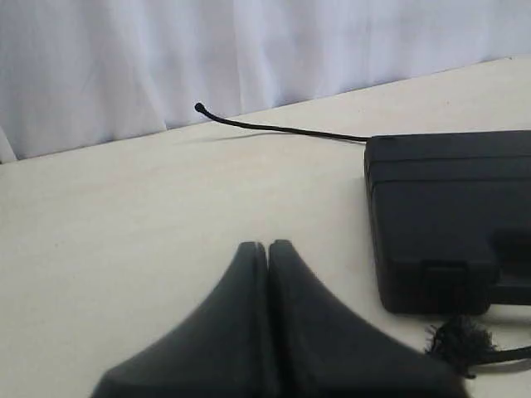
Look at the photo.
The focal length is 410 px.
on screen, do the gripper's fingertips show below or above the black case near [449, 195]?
The gripper's fingertips appear below the black case near [449, 195] in the photo.

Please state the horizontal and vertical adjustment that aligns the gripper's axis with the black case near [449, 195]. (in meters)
Move the gripper 0.158 meters to the right and 0.064 meters down.

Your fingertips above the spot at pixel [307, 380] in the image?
Yes.

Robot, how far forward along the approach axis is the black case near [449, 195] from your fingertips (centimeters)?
22.6 centimeters more.

